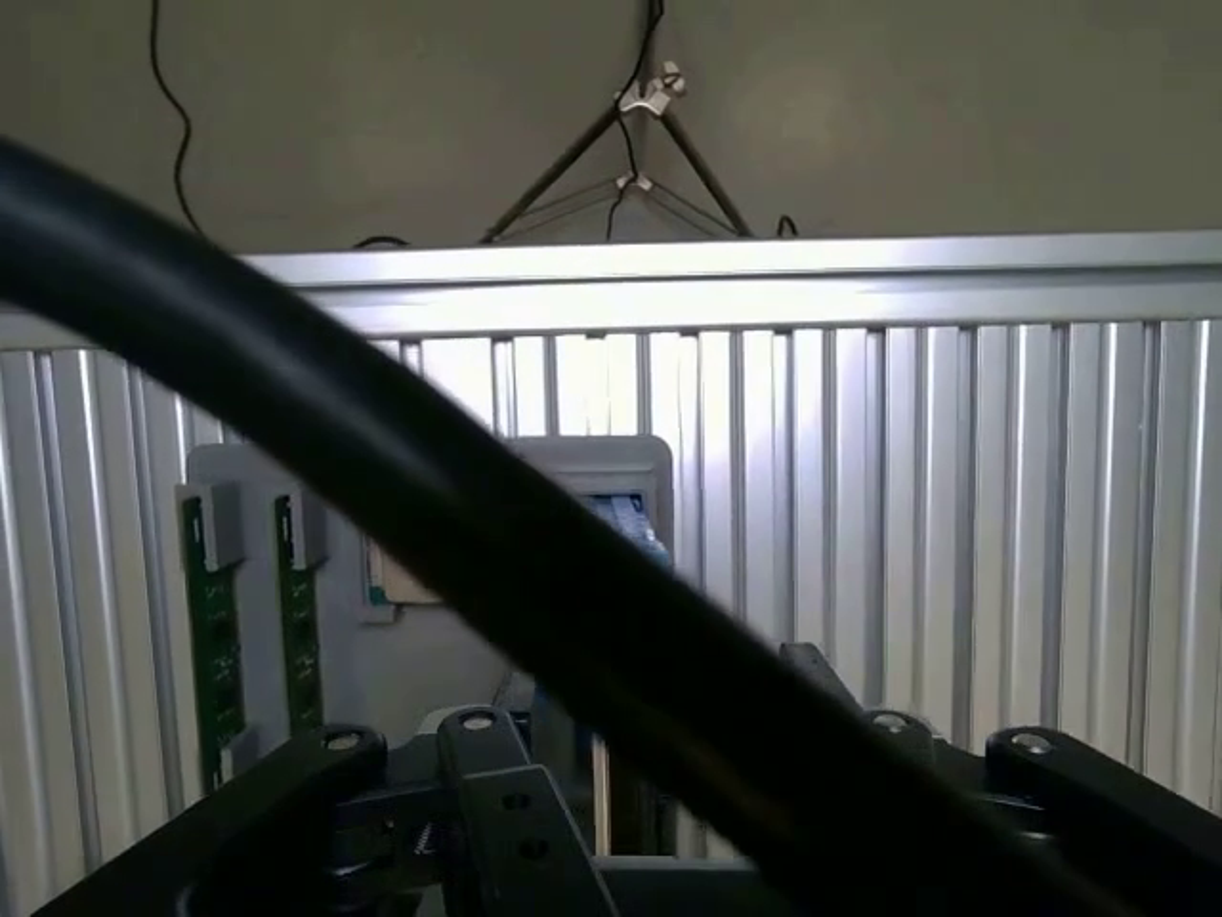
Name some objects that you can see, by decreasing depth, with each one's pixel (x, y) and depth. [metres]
black tripod stand: [655, 98]; 0.762 m
corrugated metal panel: [982, 530]; 0.330 m
gray plastic panel: [386, 669]; 0.323 m
green circuit board: [296, 587]; 0.304 m
green circuit board: [210, 595]; 0.300 m

